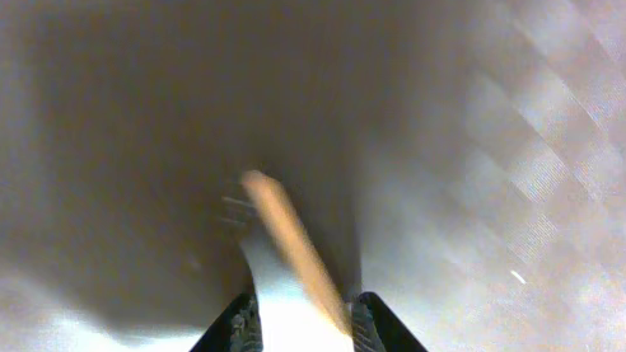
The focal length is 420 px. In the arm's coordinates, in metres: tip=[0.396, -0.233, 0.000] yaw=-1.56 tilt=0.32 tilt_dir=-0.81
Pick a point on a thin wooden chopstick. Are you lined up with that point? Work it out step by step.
Thin wooden chopstick: at (293, 249)
Going straight down, the gripper lands at: (298, 304)
Gap right in the image ≈ -0.001 m
Gap up in the image ≈ 0.015 m
Image right, in the arm's axes = (cos(yaw), sin(yaw)) = (cos(-1.56), sin(-1.56)) = (0.011, -1.000)
Image up, in the arm's axes = (-sin(yaw), cos(yaw)) = (1.000, 0.011)
Move = gap right × image right + gap up × image up = -0.001 × (0.011, -1.000) + 0.015 × (1.000, 0.011) = (0.015, 0.001) m
Goal = tip + move = (0.396, -0.233) + (0.015, 0.001) = (0.411, -0.232) m
Distance to move = √(0.015² + 0.001²) = 0.015 m
Lined up (within 0.02 m)? 0.015 < 0.02, so yes
